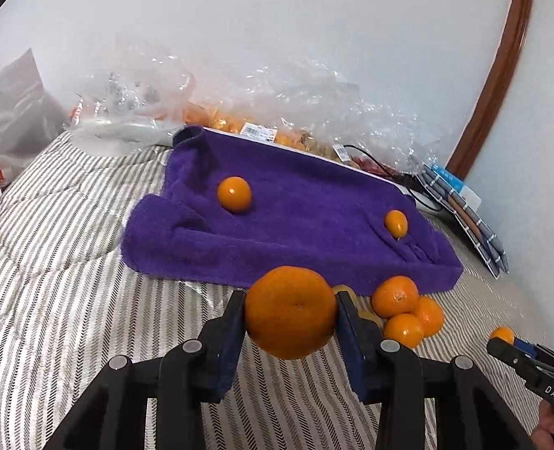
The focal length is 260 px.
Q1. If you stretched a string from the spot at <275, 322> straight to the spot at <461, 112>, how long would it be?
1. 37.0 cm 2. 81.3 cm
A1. 2

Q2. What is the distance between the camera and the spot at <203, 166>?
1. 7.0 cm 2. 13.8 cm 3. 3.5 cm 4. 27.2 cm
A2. 4

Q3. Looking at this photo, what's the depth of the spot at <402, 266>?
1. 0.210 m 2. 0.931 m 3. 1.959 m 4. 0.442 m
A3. 1

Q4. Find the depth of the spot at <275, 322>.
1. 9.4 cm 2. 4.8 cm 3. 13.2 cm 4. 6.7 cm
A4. 1

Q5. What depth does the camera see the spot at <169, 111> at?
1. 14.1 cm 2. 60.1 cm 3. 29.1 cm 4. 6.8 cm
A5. 3

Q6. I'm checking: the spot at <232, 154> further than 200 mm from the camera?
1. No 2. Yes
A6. 2

